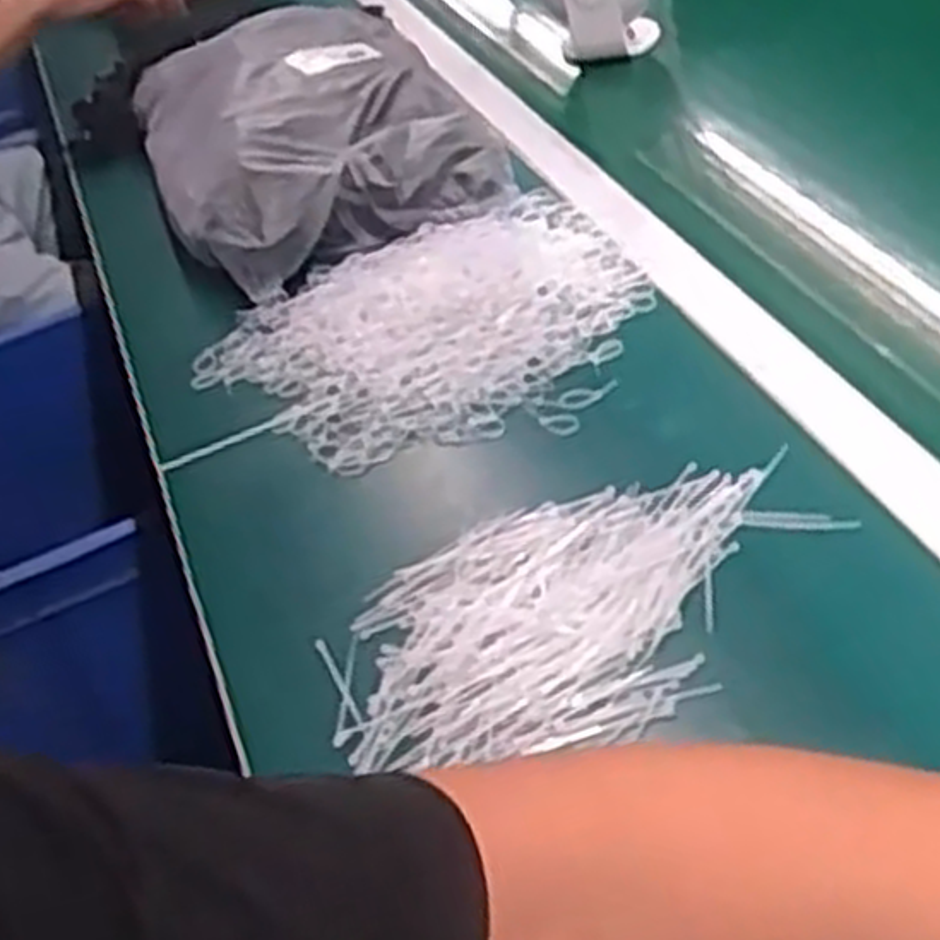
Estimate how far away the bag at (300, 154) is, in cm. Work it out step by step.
Opposite edges: (172, 231), (463, 99)
Physical size ≈ 26.6 cm
Apparent size = √((463 - 172)² + (231 - 99)²) = 320 px
Focal length ≈ 1340 px
Distance = focal length × physical size / apparent size = 1340 × 26.6 / 320 = 111.4 cm
